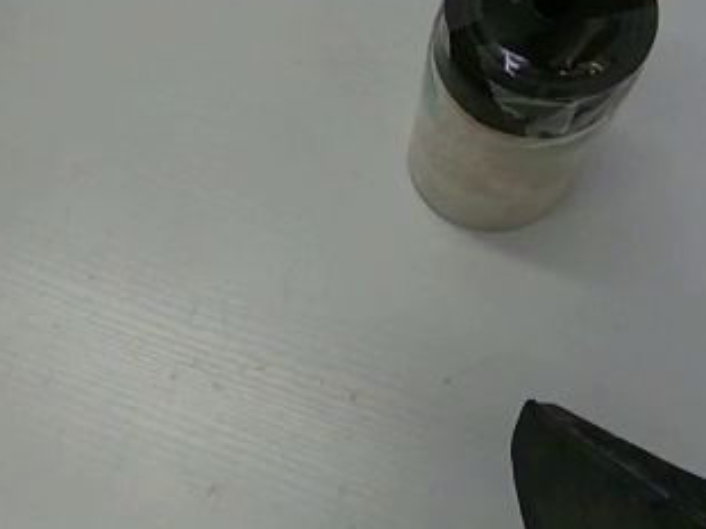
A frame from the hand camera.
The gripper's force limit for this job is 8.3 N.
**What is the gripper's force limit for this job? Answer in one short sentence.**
The gripper's force limit is 8.3 N.

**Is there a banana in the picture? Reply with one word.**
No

**Please identify which of point (105,239) and point (475,37) is nearest the camera.**
point (475,37)

**From this vantage point, how far off is point (350,423) (metres)?**
roughly 0.338 metres

**Work out which of point (391,480) and the pale black-capped shaker at (536,71) is closer to the camera.**
the pale black-capped shaker at (536,71)

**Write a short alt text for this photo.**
A clear container with a black top and pale contents stands on a whitish surface.

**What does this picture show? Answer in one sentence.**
It shows a pale-filled container with a shiny black top on a light, faintly grained surface, with a dark gripper part at the lower right.

**I'd like the distance from the camera to point (128,400). Measure in metres.**
roughly 0.338 metres

